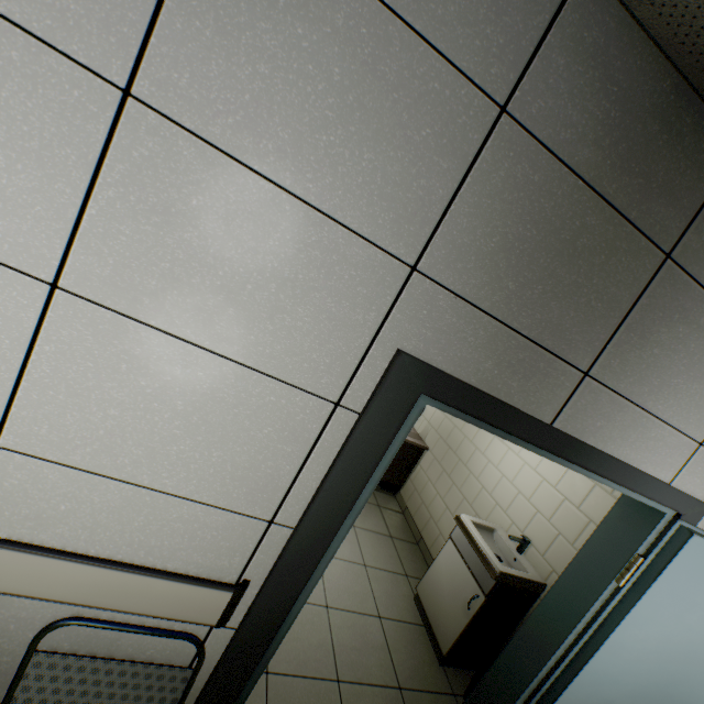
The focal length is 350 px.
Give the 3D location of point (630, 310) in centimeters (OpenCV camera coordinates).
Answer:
(101, -15, 128)

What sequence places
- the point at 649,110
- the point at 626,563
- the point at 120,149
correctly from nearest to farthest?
the point at 120,149 → the point at 649,110 → the point at 626,563

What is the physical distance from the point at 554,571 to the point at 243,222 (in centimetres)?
333

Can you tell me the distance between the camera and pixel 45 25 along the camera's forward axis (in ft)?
2.41

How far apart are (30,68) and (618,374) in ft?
6.38

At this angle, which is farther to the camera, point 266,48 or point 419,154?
point 419,154

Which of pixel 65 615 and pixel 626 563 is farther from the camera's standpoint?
pixel 626 563

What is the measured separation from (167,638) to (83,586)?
40 centimetres

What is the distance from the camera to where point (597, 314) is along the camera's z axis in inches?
49.3

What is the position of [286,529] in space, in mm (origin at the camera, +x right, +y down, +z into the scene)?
(-232, 630, 1248)

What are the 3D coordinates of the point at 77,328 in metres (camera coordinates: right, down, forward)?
(-0.71, -0.06, 0.92)

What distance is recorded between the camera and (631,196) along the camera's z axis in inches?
44.9

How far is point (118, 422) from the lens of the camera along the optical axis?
3.32 feet

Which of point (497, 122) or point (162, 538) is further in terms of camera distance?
point (162, 538)

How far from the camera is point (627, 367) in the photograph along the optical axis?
4.46ft

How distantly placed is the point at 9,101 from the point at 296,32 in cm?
65

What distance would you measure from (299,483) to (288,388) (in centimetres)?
35

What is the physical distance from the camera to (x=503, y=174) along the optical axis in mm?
1030

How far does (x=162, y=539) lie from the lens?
1155mm

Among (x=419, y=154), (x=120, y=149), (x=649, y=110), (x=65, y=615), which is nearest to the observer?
(x=120, y=149)

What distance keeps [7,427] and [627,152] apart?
1.97 m

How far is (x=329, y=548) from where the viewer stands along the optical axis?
132 cm

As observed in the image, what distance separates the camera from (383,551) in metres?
3.72
